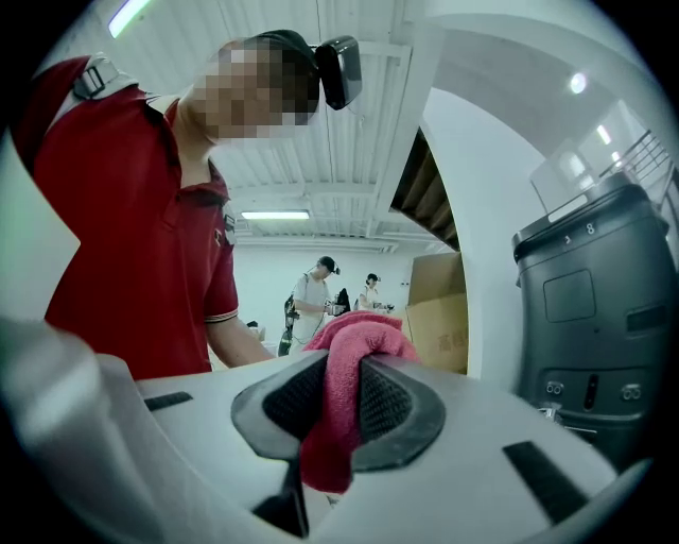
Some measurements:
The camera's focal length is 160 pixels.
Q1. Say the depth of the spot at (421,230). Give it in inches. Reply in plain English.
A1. The spot at (421,230) lies at roughly 116.6 inches from the camera.

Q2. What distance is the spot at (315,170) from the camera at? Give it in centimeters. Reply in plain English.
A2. From the viewpoint of this photo, the spot at (315,170) is 202.0 centimeters away.

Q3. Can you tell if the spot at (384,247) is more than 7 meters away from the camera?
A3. no

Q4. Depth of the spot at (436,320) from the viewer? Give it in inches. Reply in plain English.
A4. Seen from the camera, the spot at (436,320) lies at a depth of 29.8 inches.

